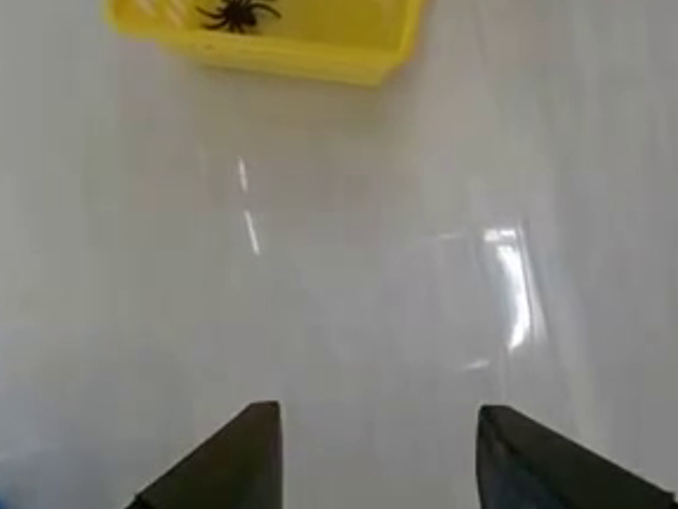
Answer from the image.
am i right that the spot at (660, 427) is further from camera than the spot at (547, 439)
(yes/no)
Yes
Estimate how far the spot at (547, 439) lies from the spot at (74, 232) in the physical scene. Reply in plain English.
Straight-line distance, the spot at (74, 232) to the spot at (547, 439): 0.271 m.
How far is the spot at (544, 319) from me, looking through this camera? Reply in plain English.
From the lens, the spot at (544, 319) is about 0.303 m away.
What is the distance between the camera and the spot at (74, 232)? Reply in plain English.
The z-distance from the camera to the spot at (74, 232) is 0.324 m.
